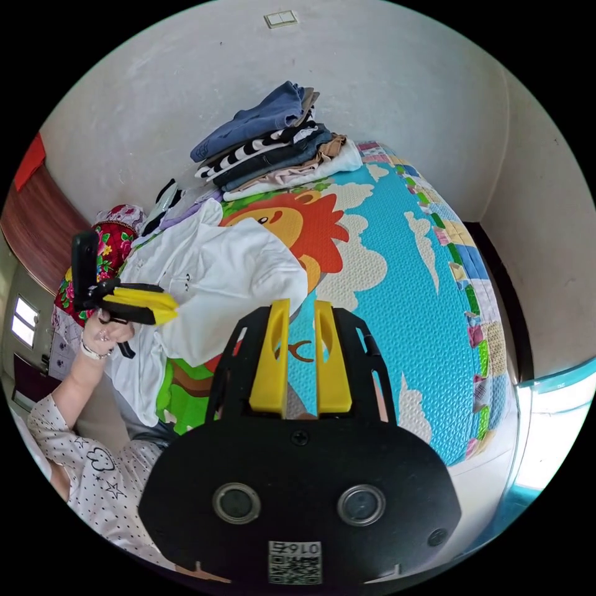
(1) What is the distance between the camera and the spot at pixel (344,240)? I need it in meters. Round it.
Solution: About 0.29 meters.
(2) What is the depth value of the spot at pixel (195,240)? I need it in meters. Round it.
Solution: About 0.40 meters.
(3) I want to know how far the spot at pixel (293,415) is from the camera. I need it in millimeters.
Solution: About 191 millimeters.
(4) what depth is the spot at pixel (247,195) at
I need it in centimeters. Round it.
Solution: About 52 centimeters.
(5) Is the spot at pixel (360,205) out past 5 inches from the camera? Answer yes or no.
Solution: Yes.
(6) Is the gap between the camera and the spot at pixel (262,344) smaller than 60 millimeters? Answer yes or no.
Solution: No.
